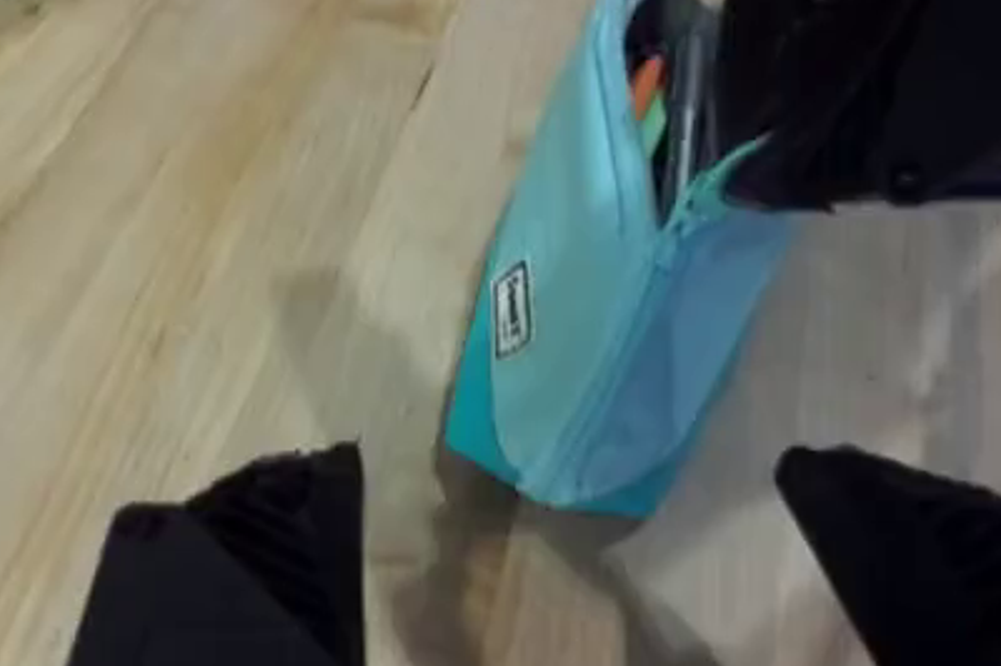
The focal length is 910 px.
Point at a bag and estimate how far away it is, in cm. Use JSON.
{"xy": [621, 289], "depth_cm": 24.7}
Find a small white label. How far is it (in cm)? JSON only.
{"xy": [511, 289], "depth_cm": 31.4}
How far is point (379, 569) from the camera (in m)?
0.31
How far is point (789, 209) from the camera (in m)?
0.21
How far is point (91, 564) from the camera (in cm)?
30.2
